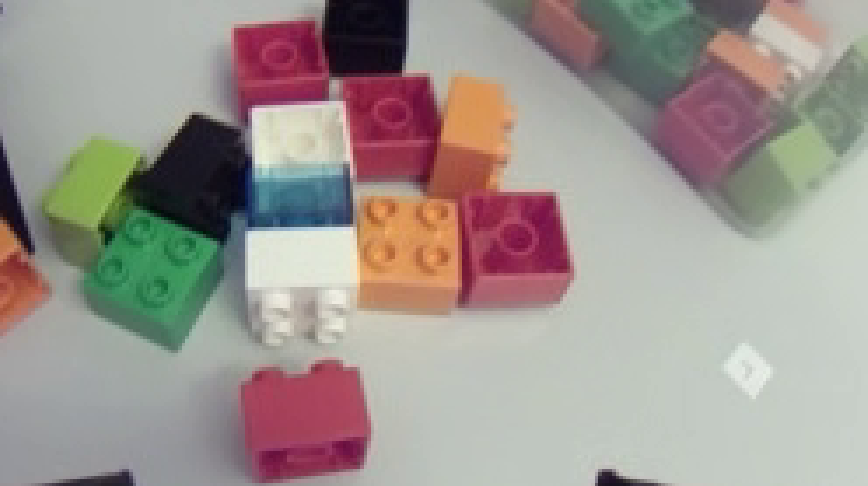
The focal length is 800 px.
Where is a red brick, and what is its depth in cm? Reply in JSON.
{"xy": [306, 421], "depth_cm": 20.0}
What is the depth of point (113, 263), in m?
0.231
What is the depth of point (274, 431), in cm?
19.8
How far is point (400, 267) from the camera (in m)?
0.238
